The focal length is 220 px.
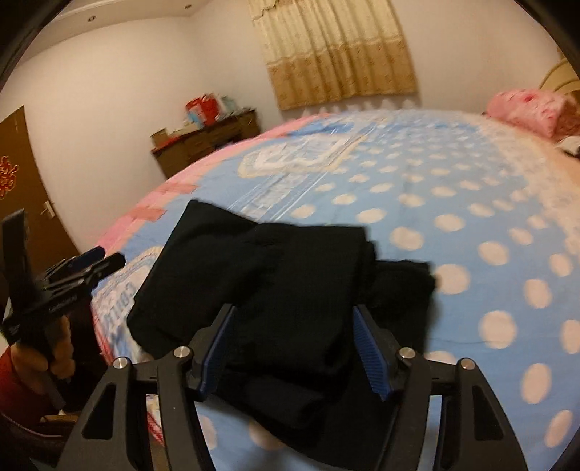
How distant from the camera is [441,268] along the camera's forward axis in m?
0.15

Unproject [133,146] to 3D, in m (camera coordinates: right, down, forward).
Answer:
(-1.626, -0.956, 1.769)

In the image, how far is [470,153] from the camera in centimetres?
32.4

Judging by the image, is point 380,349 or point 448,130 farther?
point 448,130

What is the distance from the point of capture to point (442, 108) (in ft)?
4.91

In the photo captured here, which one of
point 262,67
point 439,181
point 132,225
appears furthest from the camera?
point 262,67

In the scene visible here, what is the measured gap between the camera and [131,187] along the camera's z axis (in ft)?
6.00

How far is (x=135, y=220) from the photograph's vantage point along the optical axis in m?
0.50

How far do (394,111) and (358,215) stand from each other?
3.915ft

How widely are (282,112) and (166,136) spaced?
1.35m

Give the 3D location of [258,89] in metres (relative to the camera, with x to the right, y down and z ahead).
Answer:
(-0.387, -1.782, 2.275)

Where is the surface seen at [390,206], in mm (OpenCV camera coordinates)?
(116, -35, 238)

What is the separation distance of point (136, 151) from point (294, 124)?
1791 mm

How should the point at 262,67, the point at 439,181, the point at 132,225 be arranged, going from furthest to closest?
the point at 262,67
the point at 132,225
the point at 439,181

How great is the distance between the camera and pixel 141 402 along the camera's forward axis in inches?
1.91

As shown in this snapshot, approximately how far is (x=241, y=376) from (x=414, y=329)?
108 mm

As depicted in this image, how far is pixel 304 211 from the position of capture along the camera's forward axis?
0.932ft

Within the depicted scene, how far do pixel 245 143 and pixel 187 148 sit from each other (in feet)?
4.25

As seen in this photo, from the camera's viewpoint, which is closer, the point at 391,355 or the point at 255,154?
the point at 391,355

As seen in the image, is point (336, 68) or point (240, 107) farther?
point (240, 107)

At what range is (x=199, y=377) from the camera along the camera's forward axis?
58 millimetres

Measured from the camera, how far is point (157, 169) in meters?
2.05

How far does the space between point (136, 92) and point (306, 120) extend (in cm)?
206.1
